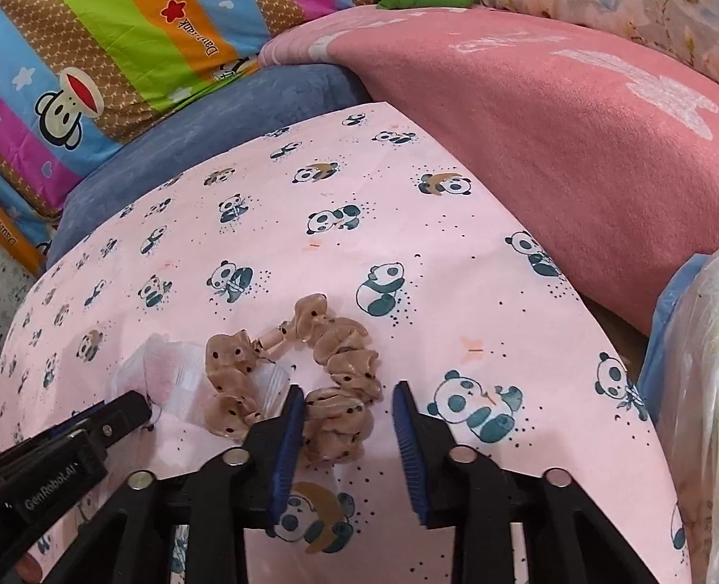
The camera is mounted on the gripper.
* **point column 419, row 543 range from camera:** 8.8 cm
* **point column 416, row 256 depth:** 16.8 cm
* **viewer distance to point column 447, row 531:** 8.8 cm
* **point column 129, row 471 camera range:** 12.3 cm
